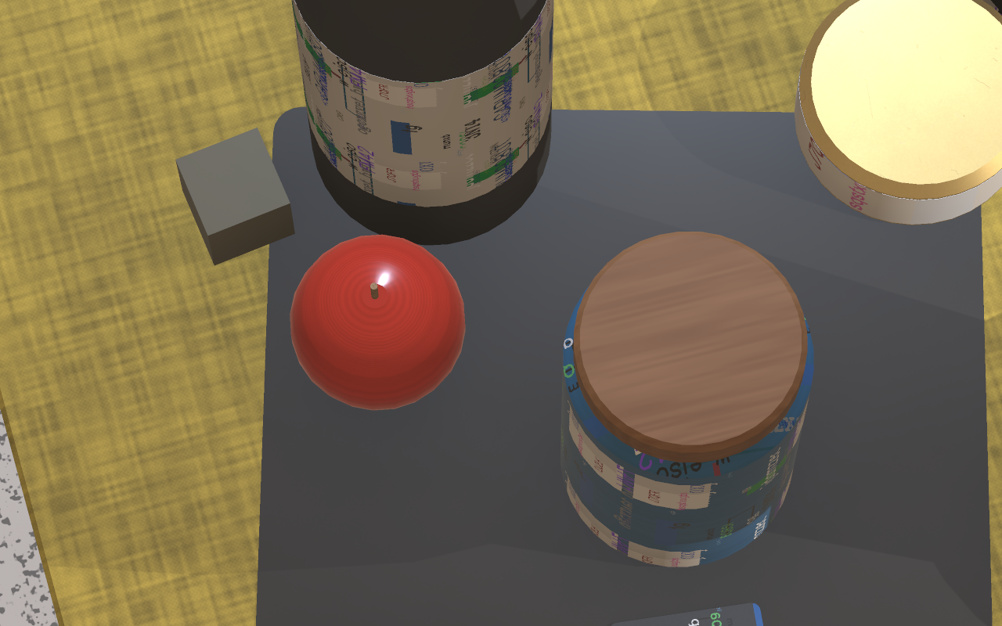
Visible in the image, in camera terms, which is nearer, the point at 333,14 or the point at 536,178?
the point at 333,14

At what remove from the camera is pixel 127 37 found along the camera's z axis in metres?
1.48

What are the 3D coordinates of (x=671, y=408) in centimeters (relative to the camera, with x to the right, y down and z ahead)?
(5.5, 3.1, 129.2)

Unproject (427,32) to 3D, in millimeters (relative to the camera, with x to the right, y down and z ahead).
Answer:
(-23, -89, 1268)

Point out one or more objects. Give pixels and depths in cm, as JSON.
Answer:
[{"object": "cube", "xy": [236, 196], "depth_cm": 142.7}]

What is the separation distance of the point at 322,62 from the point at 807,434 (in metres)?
0.23

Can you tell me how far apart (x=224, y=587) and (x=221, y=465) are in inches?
1.76

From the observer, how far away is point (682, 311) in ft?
4.28

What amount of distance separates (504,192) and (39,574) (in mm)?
755

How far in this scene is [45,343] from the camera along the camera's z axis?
4.733 ft

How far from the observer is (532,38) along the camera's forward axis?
1323 millimetres

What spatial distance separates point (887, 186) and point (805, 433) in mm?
93

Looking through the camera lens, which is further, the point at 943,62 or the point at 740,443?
the point at 943,62

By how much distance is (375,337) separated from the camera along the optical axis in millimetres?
1385

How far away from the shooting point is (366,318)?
1385 mm

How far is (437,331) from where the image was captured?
1.39 metres

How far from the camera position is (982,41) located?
1441 mm
